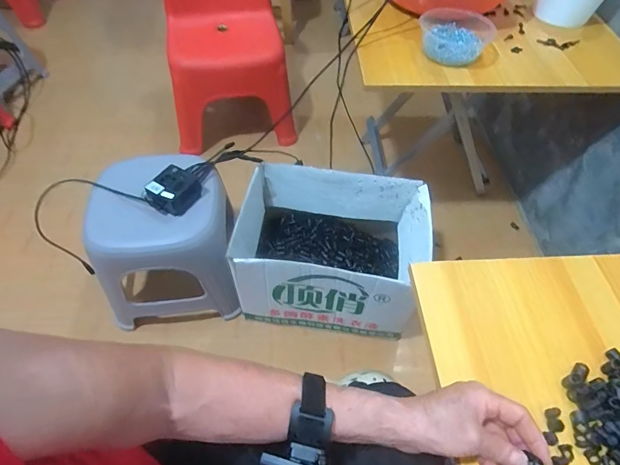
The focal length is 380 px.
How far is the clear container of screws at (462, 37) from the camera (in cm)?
78.1
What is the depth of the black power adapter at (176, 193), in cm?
76.8
